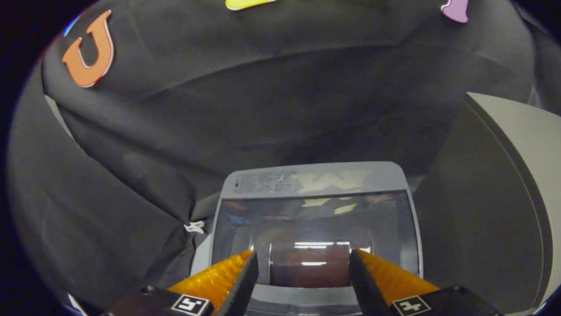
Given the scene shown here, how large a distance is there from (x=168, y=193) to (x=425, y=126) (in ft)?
4.13

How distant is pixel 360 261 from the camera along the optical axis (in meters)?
0.12

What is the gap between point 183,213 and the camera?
1107 millimetres

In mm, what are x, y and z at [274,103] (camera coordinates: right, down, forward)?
(-20, -180, 563)

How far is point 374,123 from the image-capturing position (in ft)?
2.06

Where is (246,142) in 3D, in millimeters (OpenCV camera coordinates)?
(-121, -62, 707)

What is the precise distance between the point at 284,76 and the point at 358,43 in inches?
8.44

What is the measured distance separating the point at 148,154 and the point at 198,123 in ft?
1.12

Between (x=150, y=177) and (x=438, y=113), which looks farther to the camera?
(x=150, y=177)

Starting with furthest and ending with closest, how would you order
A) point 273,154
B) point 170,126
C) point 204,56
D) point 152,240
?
point 152,240 → point 273,154 → point 170,126 → point 204,56

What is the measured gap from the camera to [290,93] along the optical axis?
53.3cm

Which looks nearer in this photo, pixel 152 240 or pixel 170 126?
pixel 170 126

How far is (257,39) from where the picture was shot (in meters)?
0.39

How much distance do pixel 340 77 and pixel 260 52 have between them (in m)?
0.22

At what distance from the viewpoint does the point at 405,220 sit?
25.6 cm

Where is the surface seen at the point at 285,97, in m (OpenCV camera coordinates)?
(0.009, -0.196, 0.544)

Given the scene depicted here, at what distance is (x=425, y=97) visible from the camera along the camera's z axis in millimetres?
514

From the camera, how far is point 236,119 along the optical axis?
24.00 inches

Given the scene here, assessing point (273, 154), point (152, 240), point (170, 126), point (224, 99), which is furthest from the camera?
point (152, 240)

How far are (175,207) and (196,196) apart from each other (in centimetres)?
16.4

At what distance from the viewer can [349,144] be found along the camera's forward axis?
724 millimetres

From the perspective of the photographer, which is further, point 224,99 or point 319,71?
point 224,99

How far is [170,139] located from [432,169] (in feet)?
2.56
